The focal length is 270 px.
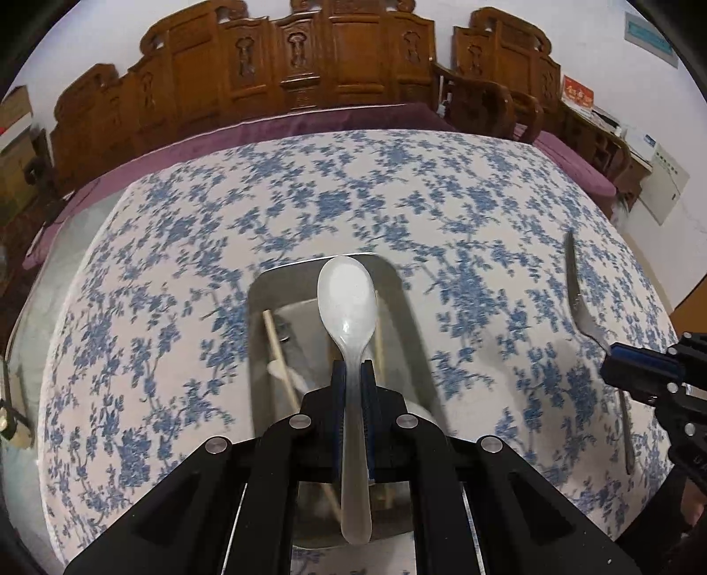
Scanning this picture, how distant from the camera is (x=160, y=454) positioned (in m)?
0.172

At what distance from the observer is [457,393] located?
0.212 m

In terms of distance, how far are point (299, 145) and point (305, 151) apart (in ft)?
0.111

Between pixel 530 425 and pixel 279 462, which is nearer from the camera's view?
pixel 279 462

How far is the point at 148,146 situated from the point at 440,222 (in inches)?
52.94

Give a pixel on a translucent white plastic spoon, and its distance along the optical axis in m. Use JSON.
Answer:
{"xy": [349, 301], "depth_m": 0.139}

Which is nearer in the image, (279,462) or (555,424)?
(279,462)

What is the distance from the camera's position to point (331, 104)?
0.918 m

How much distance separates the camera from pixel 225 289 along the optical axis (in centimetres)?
27.3

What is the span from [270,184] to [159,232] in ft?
0.635

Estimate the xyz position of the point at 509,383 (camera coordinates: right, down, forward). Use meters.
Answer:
(0.145, 0.076, 0.213)

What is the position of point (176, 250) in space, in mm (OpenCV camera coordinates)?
(-240, -68, 308)

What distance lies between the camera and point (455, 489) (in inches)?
2.01

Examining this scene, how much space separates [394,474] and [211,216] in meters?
0.395

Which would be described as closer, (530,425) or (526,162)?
(530,425)

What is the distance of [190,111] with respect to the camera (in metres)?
0.808

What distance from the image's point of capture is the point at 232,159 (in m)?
0.447

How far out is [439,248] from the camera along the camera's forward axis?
0.304 meters
